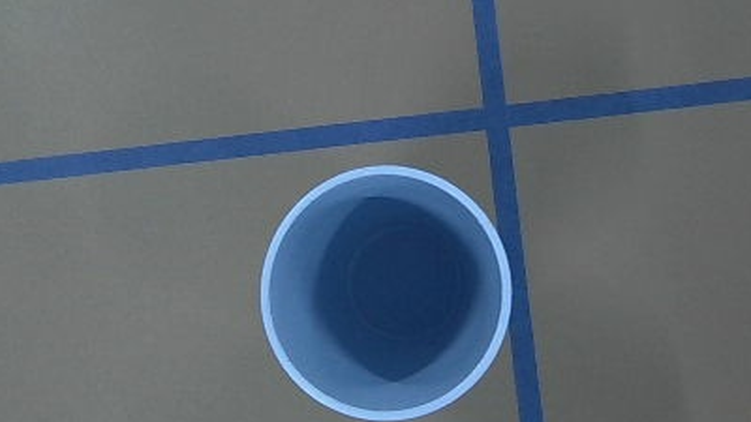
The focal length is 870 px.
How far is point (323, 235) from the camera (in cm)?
32.5
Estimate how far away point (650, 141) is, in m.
0.381
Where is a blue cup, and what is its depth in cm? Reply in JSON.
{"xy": [385, 267], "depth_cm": 37.8}
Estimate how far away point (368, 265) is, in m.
0.378
